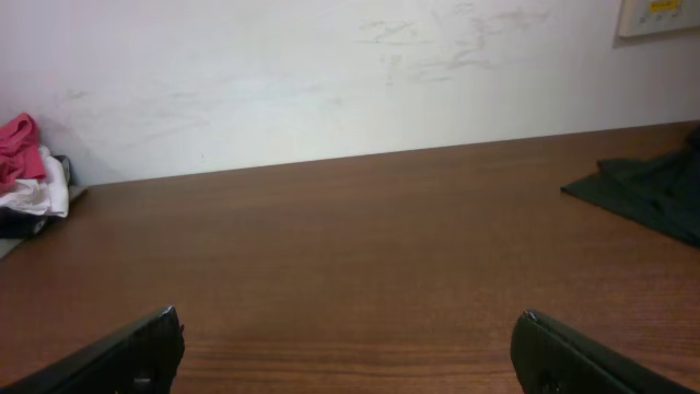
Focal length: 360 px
The surface at [188, 292] and the surface at [664, 290] differ in depth, and the closer of them is the surface at [664, 290].
The surface at [206, 342] has a depth from the camera of 320 millimetres.
Along the camera's viewing axis, the surface at [398, 348] is 284 millimetres out.
The surface at [618, 79] has a depth from the camera of 541 millimetres.
Measured from the camera, the surface at [476, 310] is 303 millimetres away.
The distance between the camera and the surface at [613, 33] comes out to 510 millimetres.
